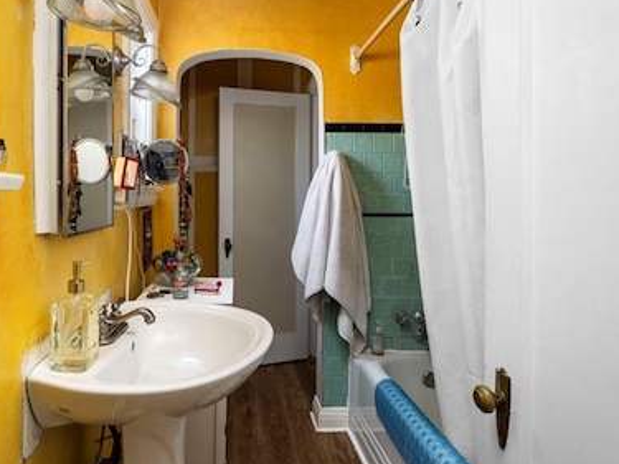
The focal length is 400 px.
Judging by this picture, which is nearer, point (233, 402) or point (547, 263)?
point (547, 263)

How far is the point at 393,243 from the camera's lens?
2270mm

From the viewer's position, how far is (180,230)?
1905 millimetres

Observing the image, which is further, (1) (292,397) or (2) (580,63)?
(1) (292,397)

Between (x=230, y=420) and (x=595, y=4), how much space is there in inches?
91.2

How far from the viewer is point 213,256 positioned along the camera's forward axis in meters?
2.89

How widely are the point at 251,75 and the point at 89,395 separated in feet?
9.20

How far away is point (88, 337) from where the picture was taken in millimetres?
780

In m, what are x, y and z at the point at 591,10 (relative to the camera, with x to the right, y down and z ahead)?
(0.32, -0.26, 0.50)

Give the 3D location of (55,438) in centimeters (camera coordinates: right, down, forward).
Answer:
(-59, 47, 87)

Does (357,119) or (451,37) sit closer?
(451,37)

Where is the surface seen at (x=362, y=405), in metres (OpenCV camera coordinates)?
(0.23, 0.84, 2.11)

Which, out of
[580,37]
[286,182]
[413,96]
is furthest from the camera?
[286,182]

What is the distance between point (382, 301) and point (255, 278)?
103cm

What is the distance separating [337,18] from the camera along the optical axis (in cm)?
209

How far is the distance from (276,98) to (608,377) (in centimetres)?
269

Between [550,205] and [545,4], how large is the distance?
0.27m

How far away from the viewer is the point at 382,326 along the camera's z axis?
2252mm

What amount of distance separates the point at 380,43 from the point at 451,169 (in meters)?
1.17

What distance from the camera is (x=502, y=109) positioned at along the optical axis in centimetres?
66

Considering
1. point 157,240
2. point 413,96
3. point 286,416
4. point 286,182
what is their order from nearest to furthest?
point 413,96 → point 157,240 → point 286,416 → point 286,182

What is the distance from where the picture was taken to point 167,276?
1.56 metres

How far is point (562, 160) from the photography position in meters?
0.57
